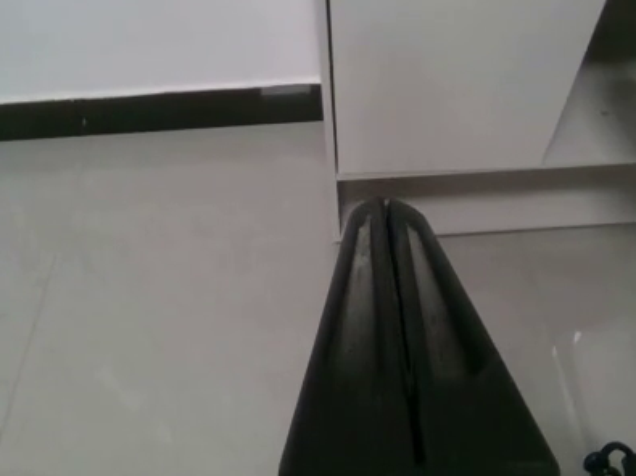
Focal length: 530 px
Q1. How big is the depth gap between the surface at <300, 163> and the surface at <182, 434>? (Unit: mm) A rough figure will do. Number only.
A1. 202

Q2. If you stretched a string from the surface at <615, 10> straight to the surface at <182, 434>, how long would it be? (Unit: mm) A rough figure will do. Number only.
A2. 785

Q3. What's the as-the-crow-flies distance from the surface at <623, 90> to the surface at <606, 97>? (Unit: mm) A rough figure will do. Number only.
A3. 26

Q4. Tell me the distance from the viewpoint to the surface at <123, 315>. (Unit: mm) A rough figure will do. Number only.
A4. 667

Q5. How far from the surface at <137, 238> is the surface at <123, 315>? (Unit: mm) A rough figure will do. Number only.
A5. 114

